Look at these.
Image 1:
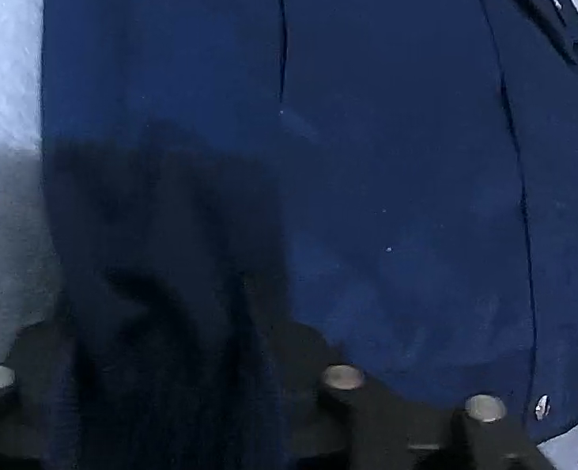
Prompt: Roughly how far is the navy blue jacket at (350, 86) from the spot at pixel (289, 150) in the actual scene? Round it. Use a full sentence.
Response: distance from the navy blue jacket at (350, 86) to the spot at pixel (289, 150) is roughly 5 centimeters

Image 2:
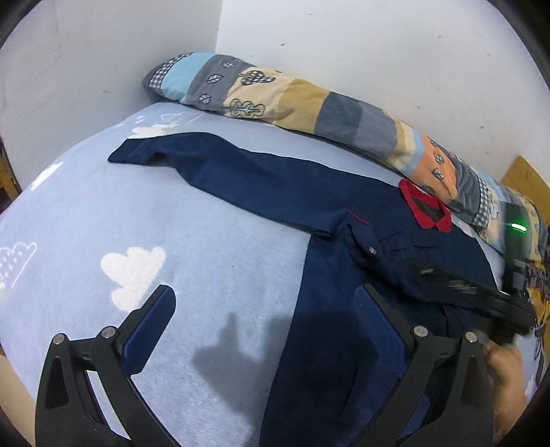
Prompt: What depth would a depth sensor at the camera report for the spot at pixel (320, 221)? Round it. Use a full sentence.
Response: The spot at pixel (320, 221) has a depth from the camera of 30 centimeters.

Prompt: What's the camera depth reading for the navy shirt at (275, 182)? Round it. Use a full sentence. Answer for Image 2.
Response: The distance from the camera to the navy shirt at (275, 182) is 36 centimeters.

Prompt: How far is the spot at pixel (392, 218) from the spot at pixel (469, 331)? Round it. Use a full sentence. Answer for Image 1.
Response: The spot at pixel (392, 218) and the spot at pixel (469, 331) are 6 centimeters apart.

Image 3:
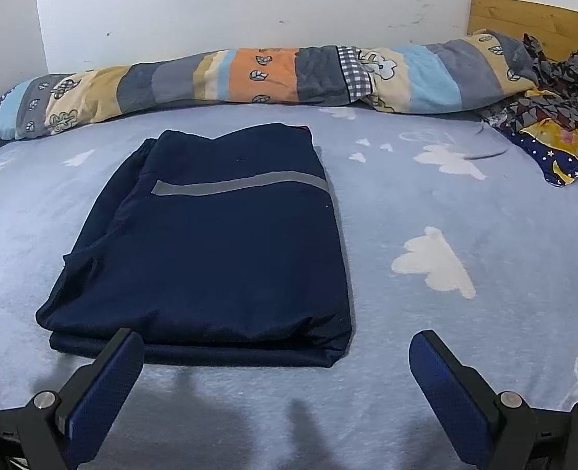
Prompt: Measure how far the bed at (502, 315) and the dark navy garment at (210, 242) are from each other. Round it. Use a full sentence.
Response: Taking depth into account, the bed at (502, 315) and the dark navy garment at (210, 242) are 29 centimeters apart.

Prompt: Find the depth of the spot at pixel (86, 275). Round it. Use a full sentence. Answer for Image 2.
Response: The depth of the spot at pixel (86, 275) is 19 centimeters.

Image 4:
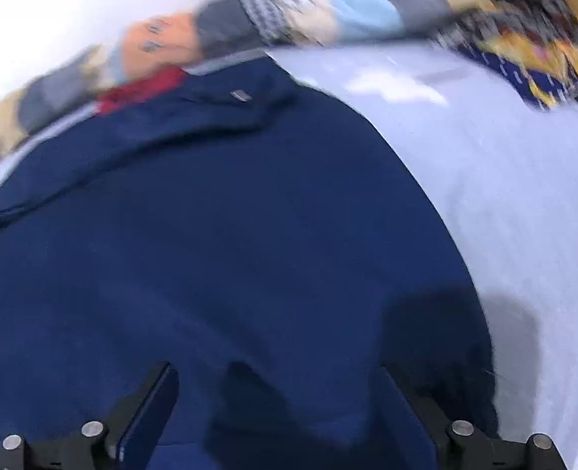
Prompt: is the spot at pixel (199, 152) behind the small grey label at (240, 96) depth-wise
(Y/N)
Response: N

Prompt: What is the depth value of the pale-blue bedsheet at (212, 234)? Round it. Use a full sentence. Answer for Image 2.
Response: The estimated depth of the pale-blue bedsheet at (212, 234) from the camera is 27 centimeters.

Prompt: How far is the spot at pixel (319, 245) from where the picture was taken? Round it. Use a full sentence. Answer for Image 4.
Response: The spot at pixel (319, 245) has a depth from the camera of 19 centimeters.

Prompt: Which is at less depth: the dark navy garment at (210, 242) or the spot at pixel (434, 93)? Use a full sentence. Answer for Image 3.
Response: Between the dark navy garment at (210, 242) and the spot at pixel (434, 93), the one closer to the camera is the dark navy garment at (210, 242).

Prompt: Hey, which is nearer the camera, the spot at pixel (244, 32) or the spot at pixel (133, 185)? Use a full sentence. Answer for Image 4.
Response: Of the spot at pixel (244, 32) and the spot at pixel (133, 185), the lower depth value goes to the spot at pixel (133, 185).

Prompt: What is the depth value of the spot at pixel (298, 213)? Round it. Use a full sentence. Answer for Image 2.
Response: The range from the camera to the spot at pixel (298, 213) is 31 centimeters.

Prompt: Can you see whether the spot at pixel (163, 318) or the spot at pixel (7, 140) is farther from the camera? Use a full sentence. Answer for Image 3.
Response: Comparing the spot at pixel (7, 140) and the spot at pixel (163, 318), the more distant object is the spot at pixel (7, 140).

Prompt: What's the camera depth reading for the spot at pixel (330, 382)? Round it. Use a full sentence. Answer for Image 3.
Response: The distance between the lens and the spot at pixel (330, 382) is 23 centimeters.

